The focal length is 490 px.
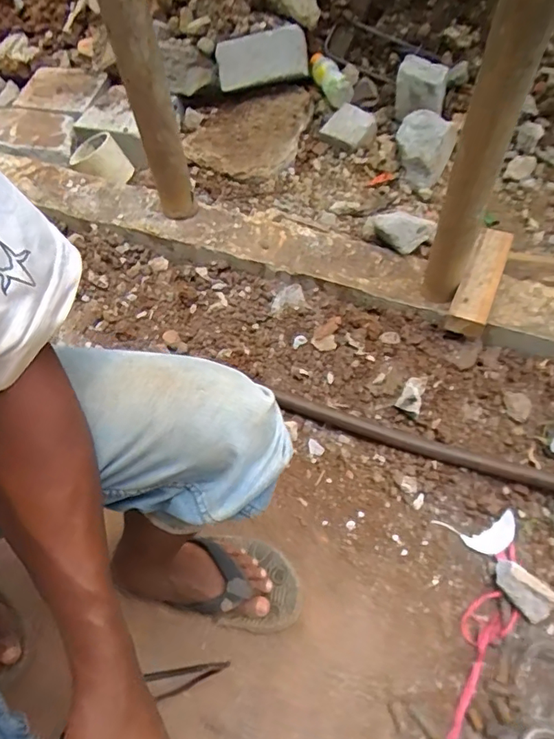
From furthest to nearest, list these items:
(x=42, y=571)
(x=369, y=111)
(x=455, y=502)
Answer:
(x=369, y=111), (x=455, y=502), (x=42, y=571)

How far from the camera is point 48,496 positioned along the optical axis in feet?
1.088

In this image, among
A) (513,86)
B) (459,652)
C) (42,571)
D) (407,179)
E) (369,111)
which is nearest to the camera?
(42,571)

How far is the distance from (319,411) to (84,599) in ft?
1.676

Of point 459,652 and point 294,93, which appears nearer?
point 459,652

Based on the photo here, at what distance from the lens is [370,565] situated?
0.734m

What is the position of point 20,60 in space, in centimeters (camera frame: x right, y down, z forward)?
(-75.3, -90.8, 144.9)

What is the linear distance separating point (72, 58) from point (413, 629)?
1695mm

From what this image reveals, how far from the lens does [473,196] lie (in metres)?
0.666

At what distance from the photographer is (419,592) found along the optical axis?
28.04 inches

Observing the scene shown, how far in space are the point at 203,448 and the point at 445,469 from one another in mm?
509

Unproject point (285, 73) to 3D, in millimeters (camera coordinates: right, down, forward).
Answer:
(20, -705, 1174)

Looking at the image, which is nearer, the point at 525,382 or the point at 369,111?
the point at 525,382

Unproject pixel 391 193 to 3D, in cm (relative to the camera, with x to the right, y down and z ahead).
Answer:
(25.1, -38.7, 108.3)

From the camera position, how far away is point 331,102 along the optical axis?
48.94 inches

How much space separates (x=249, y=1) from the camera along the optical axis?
1.235m

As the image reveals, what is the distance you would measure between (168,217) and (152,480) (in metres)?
0.747

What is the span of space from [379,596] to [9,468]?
569 mm

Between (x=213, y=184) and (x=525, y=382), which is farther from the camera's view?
(x=213, y=184)

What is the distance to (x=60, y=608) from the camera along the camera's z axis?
13.36 inches

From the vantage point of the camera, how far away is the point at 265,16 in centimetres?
124.0

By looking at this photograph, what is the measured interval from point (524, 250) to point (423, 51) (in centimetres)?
59.3

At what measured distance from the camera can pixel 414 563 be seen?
0.730 m
